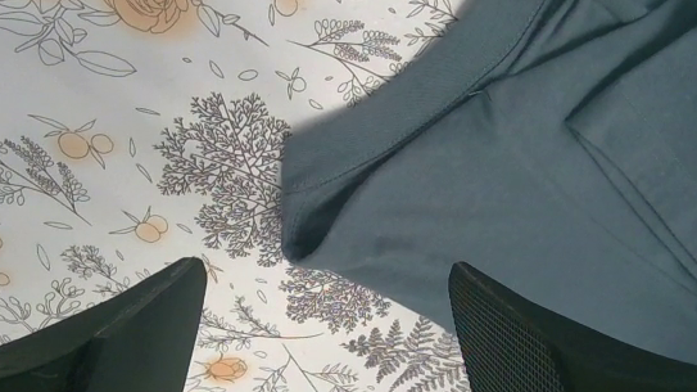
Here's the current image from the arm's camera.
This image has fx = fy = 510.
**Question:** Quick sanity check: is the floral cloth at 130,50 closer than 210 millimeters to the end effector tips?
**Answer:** Yes.

